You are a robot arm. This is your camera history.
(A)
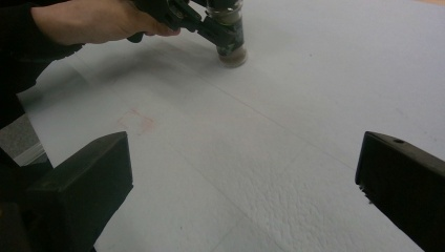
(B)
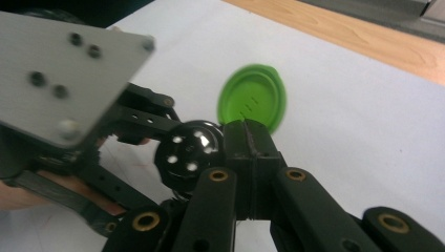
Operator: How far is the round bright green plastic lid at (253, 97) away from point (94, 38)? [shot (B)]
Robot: I'd say 0.081 m.
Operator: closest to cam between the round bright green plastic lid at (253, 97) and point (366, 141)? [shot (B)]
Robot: It looks like the round bright green plastic lid at (253, 97) is nearer.
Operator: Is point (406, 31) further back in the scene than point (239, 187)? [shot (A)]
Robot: Yes.
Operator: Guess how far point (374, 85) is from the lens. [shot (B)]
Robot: 0.245 m from the camera.
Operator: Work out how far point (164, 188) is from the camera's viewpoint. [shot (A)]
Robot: About 0.219 m from the camera.
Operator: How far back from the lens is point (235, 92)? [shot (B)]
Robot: It's about 0.132 m away.
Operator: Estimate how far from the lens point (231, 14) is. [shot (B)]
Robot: About 0.377 m.
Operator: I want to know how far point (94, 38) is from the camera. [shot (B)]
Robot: It's 0.072 m away.
